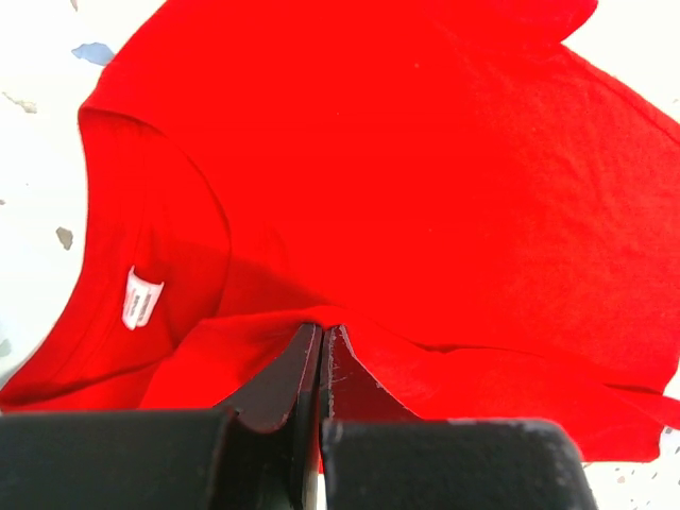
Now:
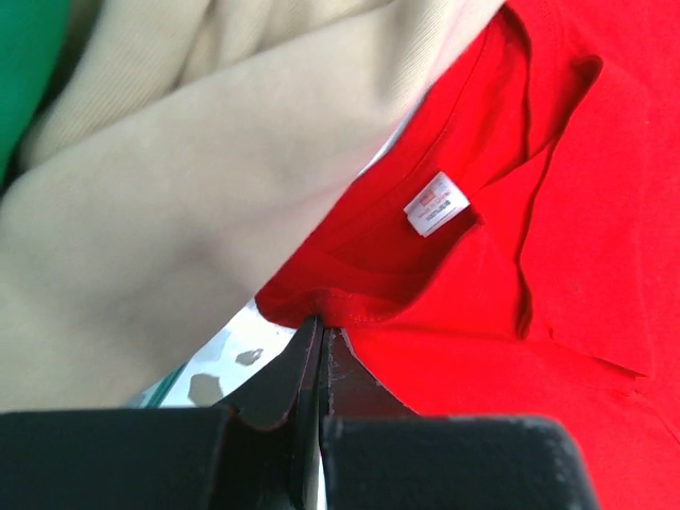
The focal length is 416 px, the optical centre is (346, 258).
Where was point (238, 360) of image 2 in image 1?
out of view
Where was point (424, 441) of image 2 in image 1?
on the gripper
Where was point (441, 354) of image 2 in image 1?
out of view
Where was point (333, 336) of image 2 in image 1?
on the gripper
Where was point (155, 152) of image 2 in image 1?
out of view
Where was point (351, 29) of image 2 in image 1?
out of view
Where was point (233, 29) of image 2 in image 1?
out of view
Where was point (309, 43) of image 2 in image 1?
out of view
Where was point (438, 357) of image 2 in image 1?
out of view
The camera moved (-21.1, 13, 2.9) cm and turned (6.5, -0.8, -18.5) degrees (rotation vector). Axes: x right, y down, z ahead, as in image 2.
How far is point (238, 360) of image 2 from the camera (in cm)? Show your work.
Match in image 1: out of view, so can't triangulate
Depth by eye ≈ 19.7 cm
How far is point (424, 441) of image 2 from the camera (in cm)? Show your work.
Match in image 1: it moves with the camera, so can't triangulate
Depth by eye ≈ 3.2 cm
